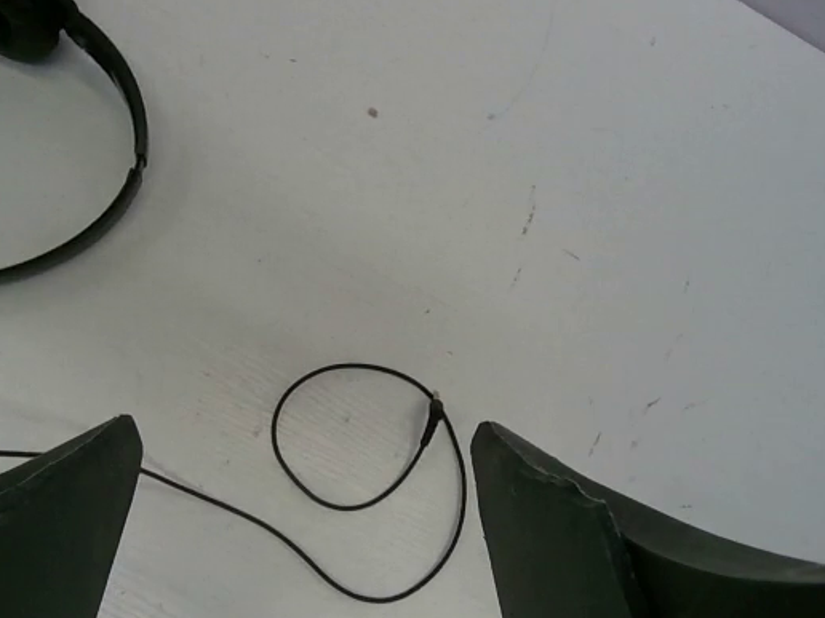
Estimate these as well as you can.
Input: Forward distance along the gripper's axis, fingertips to the earpad at pixel column 2, row 10?
Output: That'd be 24.8 cm.
Input: How far left/right must the TCP travel to sit in line with the earpad at pixel column 2, row 10?
Output: For the earpad at pixel column 2, row 10: 15.8 cm to the left.
